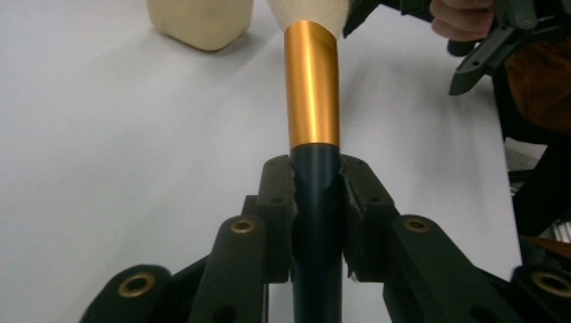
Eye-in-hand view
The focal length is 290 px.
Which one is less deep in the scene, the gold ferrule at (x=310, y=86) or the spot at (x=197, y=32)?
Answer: the gold ferrule at (x=310, y=86)
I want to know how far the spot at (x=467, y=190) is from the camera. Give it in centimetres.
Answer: 24.2 centimeters
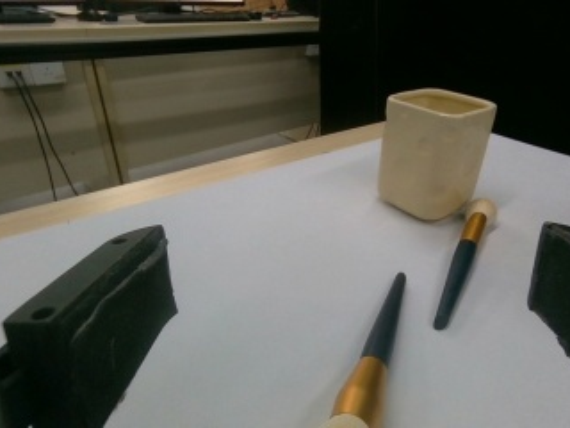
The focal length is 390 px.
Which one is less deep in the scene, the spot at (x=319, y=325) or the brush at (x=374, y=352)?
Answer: the brush at (x=374, y=352)
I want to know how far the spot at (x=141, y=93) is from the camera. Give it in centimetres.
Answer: 140.9 centimeters
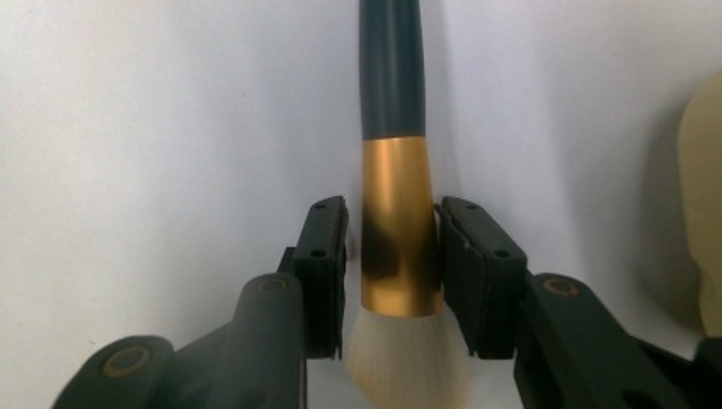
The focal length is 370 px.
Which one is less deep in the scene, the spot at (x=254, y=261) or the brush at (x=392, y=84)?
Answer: the brush at (x=392, y=84)
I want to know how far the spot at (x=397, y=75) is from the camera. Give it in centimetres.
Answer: 8.1 centimeters
